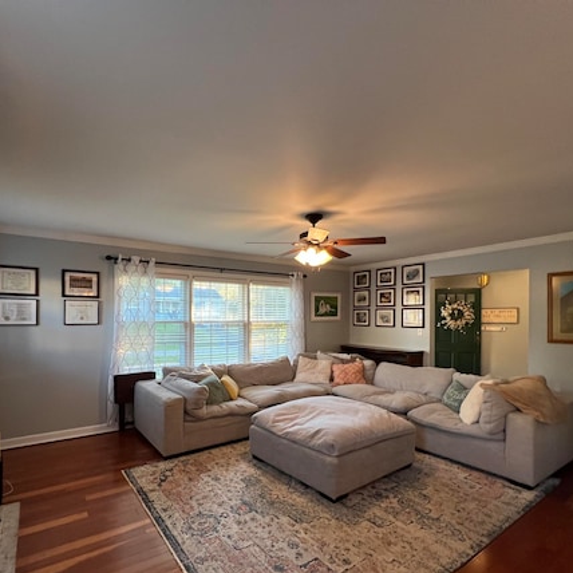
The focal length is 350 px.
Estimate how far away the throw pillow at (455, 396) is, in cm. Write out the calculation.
Endpoints: (461, 383), (449, 408)
Real size: about 29.7 cm
Size in the image = sqrt((461 - 449)^2 + (408 - 383)^2) = 28 px
Distance from the camera = focal length * real size / size in the image = 350 * 29.7 / 28 = 371.2 cm
